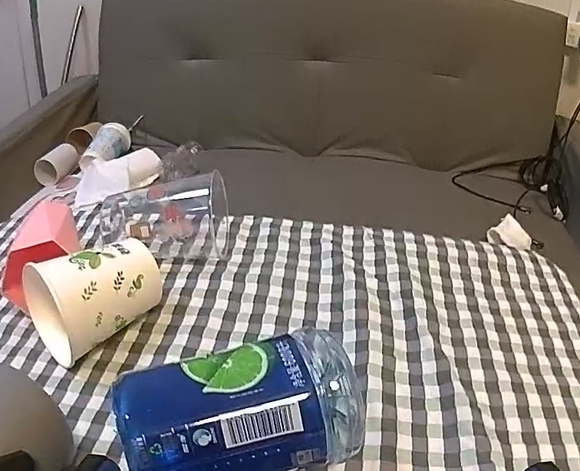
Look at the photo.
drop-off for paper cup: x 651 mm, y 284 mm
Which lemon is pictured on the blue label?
It's a green lime, not a lemon.

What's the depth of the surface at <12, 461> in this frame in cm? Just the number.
16

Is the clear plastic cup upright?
No, the clear plastic cup is lying on its side.

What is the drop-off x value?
The drop-off x value is 651 mm.

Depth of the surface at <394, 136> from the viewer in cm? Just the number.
110

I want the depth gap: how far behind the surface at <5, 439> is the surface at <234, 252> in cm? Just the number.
23

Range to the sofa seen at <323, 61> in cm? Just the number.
107

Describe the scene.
A checked cloth is spread in front of a dark grey sofa, with a blue-labelled bottle, a patterned paper cup, a clear plastic cup and a pink-red object on it. More cups and crumpled white paper or tissue are piled at the back left. Black cables are bunched on the right side of the sofa.

